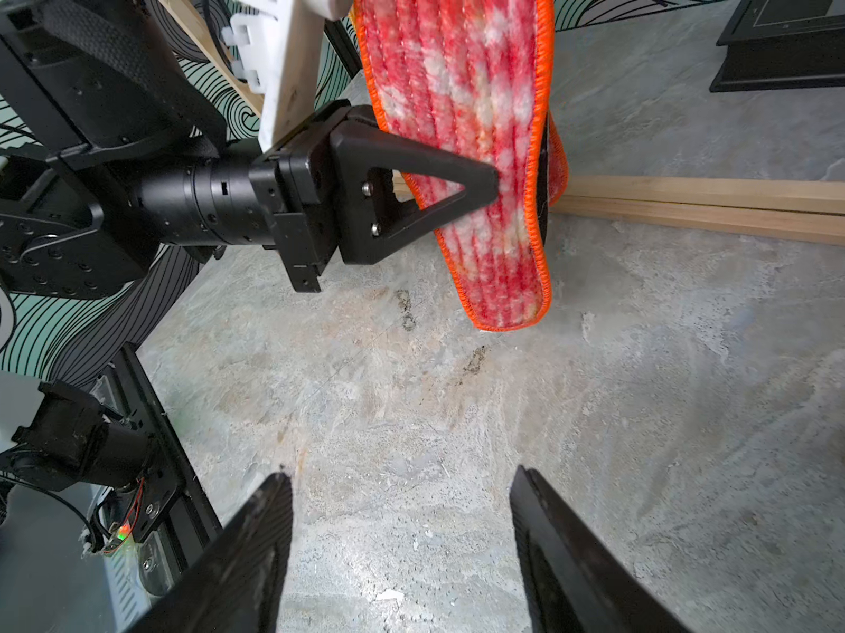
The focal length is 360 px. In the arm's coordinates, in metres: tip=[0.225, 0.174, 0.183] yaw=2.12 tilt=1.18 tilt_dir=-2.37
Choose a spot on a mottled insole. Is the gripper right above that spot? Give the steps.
Mottled insole: at (471, 82)
Spot straight below the gripper: (534, 570)
Offset right in the picture ≈ 0.048 m (measured in the arm's xy plane; from this camera angle, the point appears left of the landing spot)
Offset up in the picture ≈ 0.144 m
Picture right, in the arm's axes = (cos(yaw), sin(yaw)) = (cos(2.12), sin(2.12)) = (-0.522, 0.853)
Picture up, in the arm's axes = (-sin(yaw), cos(yaw)) = (-0.853, -0.522)
Move = offset right × picture right + offset up × picture up = 0.048 × (-0.522, 0.853) + 0.144 × (-0.853, -0.522) = (-0.148, -0.034) m
Goal = tip + move = (0.225, 0.174) + (-0.148, -0.034) = (0.077, 0.140) m
Length of the move = √((-0.148)² + (-0.034)²) = 0.152 m
Lined up (within 0.02 m)? 0.152 ≥ 0.02, so no
